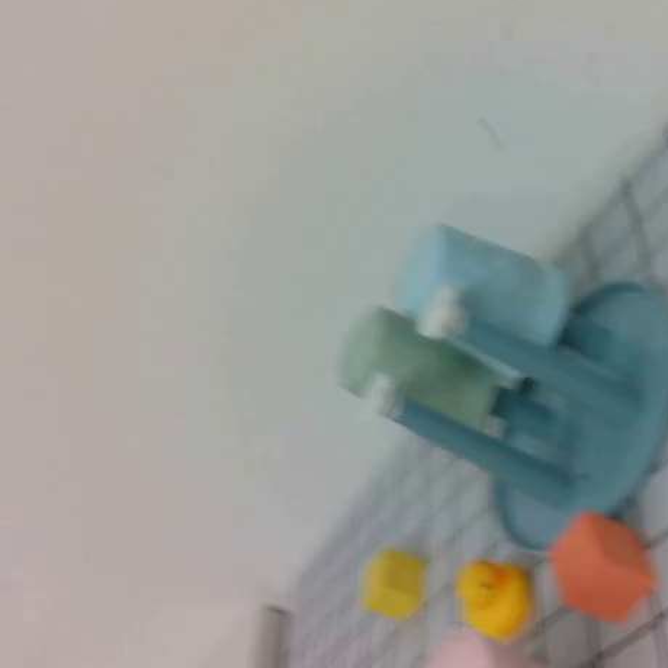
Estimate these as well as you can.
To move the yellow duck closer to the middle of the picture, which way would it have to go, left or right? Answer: Left
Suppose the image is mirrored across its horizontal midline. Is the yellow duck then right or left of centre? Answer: Right
